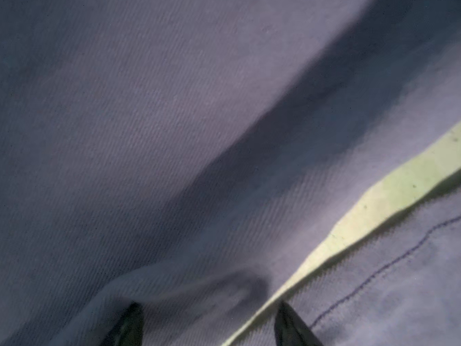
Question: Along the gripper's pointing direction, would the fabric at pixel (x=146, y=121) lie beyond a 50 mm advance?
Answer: No.

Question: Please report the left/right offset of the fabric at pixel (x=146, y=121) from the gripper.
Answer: Left 22 mm.

